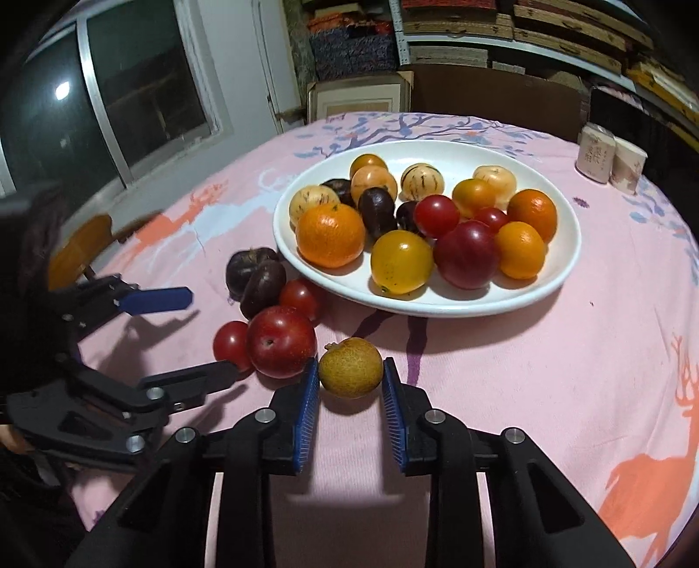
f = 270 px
estimated width of the small yellow fruit at 350,369	2.9 centimeters
farther from camera (the red tomato at 437,216 vs the white plate)	the white plate
the white plate at 457,160–the small yellow fruit at 350,369 distance	27.1 centimeters
depth to the small yellow fruit at 350,369	11.2 centimeters
